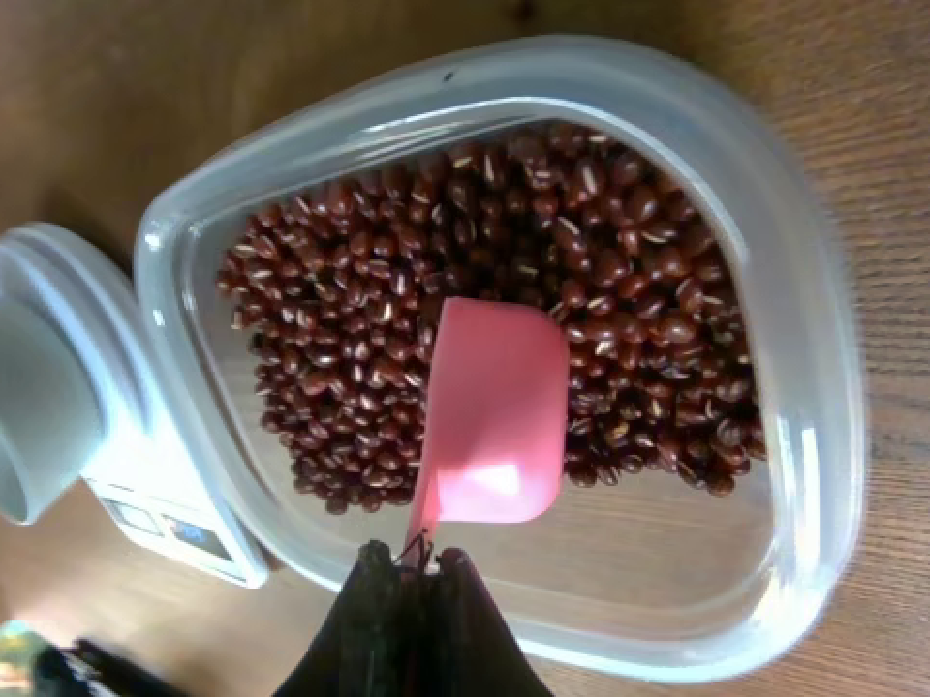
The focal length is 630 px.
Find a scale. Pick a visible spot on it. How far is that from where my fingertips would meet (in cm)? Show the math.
Where the fingertips would meet: at (425, 578), depth ≈ 9.5 cm
Scale: at (37, 268), depth ≈ 29.5 cm
Ahead = object depth - fingertip depth = 29.5 - 9.5 = 20.0 cm
Right of the fingertips ≈ -18.3 cm
Down from the fingertips ≈ -7.2 cm
Straight-line distance = √(ahead² + right² + down²) = √(20.0² + (-18.3)² + (-7.2)²) = 28.0 cm
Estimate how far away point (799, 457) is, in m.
0.085
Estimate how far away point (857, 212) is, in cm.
13.3
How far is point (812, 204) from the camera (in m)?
0.079
